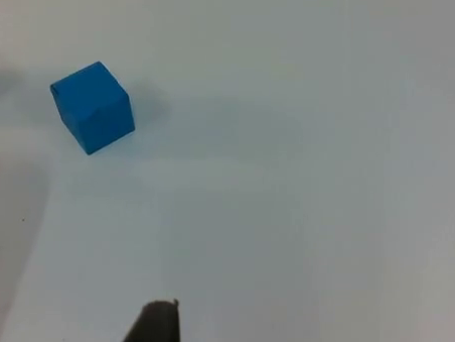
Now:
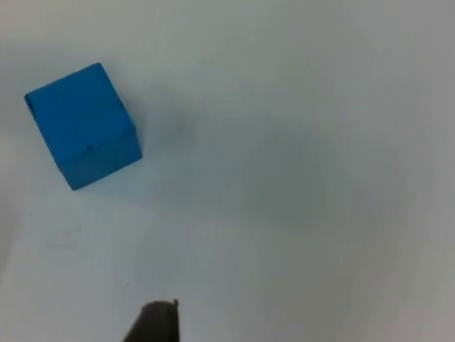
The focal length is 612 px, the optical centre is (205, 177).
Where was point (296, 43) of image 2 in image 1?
[235, 51]
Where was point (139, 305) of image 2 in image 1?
[144, 222]
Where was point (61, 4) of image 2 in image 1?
[67, 45]
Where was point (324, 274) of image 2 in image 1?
[275, 187]
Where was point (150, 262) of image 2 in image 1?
[149, 195]
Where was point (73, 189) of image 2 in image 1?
[88, 154]
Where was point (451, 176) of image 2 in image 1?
[355, 117]
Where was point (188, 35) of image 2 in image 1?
[159, 54]
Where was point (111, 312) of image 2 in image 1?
[124, 229]
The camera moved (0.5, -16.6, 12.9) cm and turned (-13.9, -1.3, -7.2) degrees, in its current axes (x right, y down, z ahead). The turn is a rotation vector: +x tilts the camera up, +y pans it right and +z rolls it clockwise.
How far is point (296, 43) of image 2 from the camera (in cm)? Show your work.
In image 1: (235, 51)
Lens distortion: small
Corrected for the turn = (235, 51) rotated by (13.9, 1.3, 7.2) degrees = (279, -109)
Parallax in y = -109 − 43 = -152 px
Pixels from centre = -109 − 177 = -286 px
Depth = (focal length × move down − pixels from centre × move ahead) / parallax = (612 × (-16.6) − (-286) × 12.9) / (-152) = (-10159.2 − (-3689.4)) / (-152) = -6469.8 / (-152) = 42.6 cm
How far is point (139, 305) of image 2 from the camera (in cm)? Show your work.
In image 1: (144, 222)
Lens distortion: small
Corrected for the turn = (144, 222) rotated by (13.9, 1.3, 7.2) degrees = (162, 66)
Parallax in y = 66 − 305 = -239 px
Pixels from centre = 66 − 177 = -111 px
Depth = (focal length × move down − pixels from centre × move ahead) / parallax = (612 × (-16.6) − (-111) × 12.9) / (-239) = (-10159.2 − (-1431.9)) / (-239) = -8727.3 / (-239) = 36.5 cm
